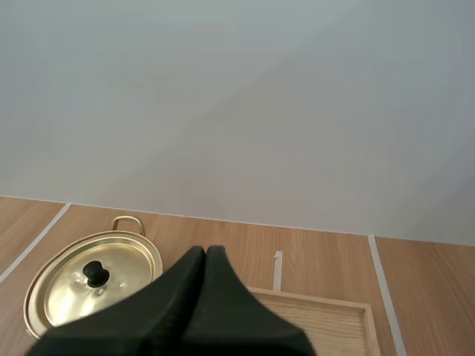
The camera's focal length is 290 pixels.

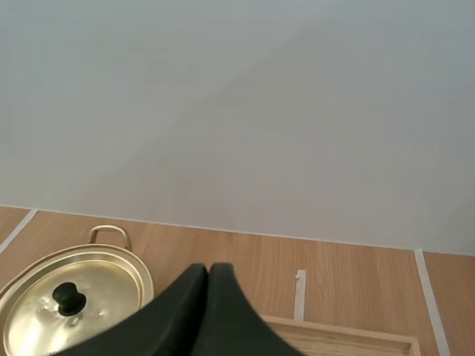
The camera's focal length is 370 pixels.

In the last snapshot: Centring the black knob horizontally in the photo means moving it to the right.
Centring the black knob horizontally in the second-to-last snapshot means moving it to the right.
